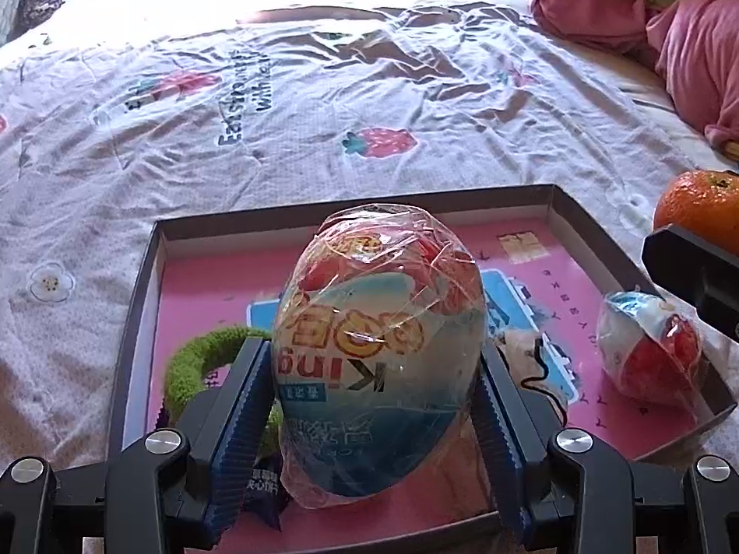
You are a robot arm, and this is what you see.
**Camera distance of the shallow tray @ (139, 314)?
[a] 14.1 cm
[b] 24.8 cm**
[b] 24.8 cm

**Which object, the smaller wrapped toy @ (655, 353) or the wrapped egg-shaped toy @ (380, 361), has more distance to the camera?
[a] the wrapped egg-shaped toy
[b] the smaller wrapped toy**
[b] the smaller wrapped toy

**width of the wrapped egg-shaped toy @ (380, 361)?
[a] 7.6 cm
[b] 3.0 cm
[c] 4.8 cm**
[c] 4.8 cm

